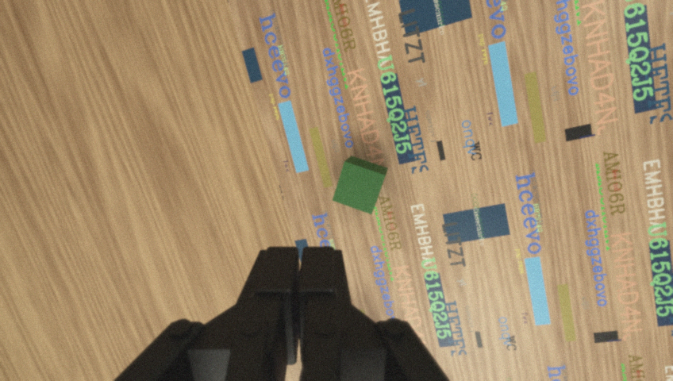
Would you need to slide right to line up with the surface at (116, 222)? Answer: No
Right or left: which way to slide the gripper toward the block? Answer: Right
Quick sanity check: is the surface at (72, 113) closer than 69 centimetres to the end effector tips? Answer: Yes
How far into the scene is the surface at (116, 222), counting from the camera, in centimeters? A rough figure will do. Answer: 35 centimetres
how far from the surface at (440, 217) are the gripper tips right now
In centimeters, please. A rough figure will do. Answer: 19 centimetres
